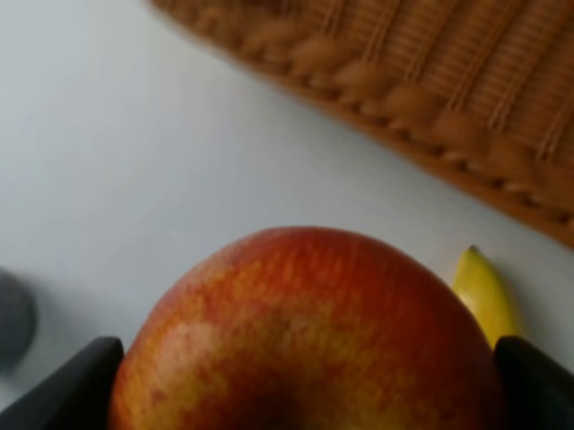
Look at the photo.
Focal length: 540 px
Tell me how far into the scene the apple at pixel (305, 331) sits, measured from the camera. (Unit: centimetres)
Around 9.1 centimetres
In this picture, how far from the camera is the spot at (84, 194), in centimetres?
Around 31.7 centimetres
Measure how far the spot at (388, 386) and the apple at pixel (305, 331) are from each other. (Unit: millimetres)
Around 16 millimetres
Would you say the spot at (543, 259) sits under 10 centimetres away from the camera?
No
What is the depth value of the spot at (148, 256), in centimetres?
Around 31.1 centimetres
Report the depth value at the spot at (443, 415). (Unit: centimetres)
Around 9.0 centimetres
